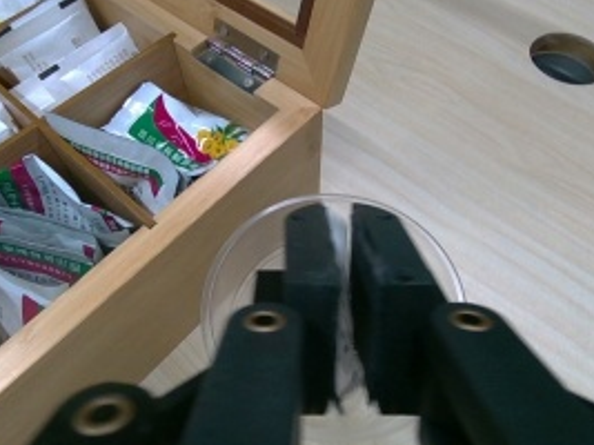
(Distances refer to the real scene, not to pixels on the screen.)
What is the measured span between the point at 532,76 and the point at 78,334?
29.4 cm

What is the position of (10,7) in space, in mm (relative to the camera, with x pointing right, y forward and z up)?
(-148, 244, 111)

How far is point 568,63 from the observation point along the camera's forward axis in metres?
0.316

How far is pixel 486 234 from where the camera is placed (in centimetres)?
24.7

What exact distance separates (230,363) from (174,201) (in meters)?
0.115

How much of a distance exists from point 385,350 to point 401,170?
198 mm

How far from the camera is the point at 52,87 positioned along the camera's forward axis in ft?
0.719

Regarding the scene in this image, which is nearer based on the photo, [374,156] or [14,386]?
[14,386]

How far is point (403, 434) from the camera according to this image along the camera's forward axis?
20.1 cm

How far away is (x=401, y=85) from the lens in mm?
300

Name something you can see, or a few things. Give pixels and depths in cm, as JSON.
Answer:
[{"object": "box", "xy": [156, 277], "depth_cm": 17.0}]

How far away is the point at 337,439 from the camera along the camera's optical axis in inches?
7.89

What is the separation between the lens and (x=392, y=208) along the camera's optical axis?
0.255 m

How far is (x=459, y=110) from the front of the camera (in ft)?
0.950

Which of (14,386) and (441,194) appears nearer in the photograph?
(14,386)

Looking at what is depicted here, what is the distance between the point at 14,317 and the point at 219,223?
0.254ft

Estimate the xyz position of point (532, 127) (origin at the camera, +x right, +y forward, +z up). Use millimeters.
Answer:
(139, 282, 56)

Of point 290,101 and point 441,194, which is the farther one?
point 441,194
